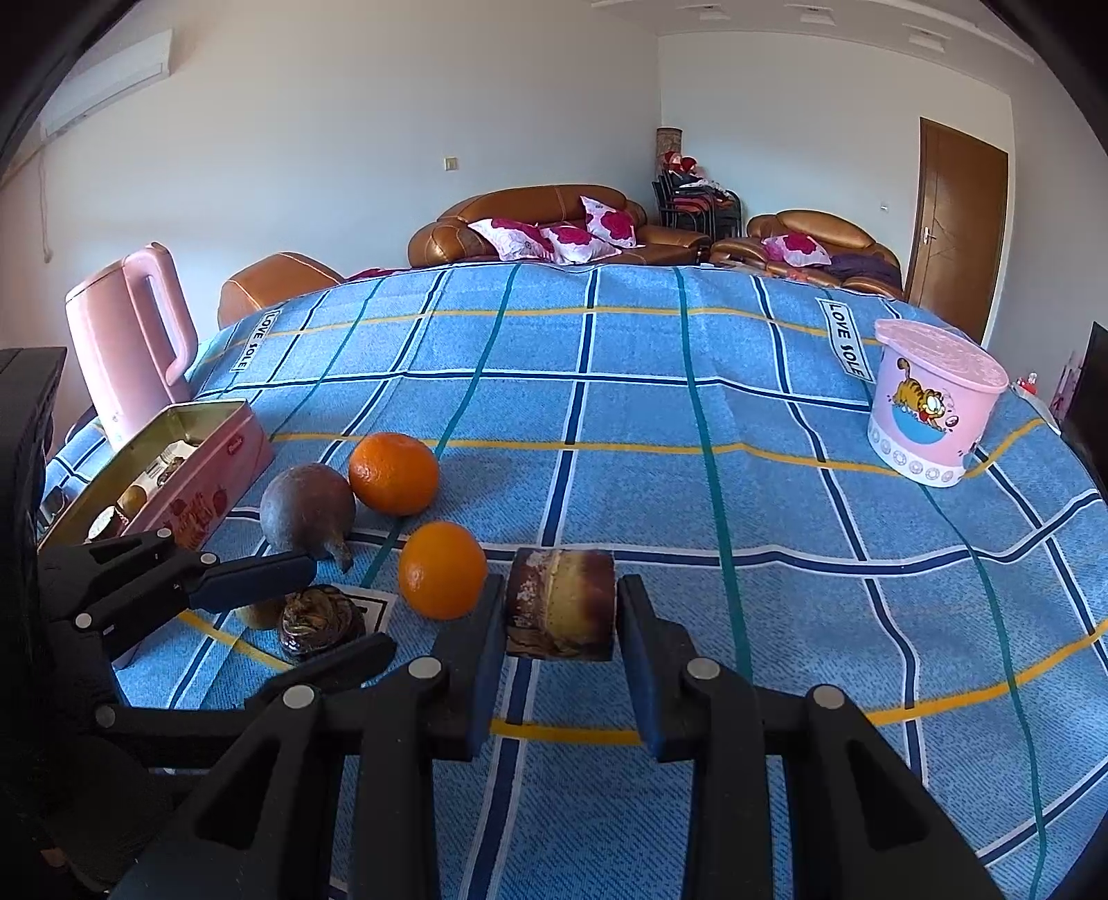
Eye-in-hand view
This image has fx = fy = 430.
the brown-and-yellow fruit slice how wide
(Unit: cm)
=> 2.8
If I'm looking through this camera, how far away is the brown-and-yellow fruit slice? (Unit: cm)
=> 10.2
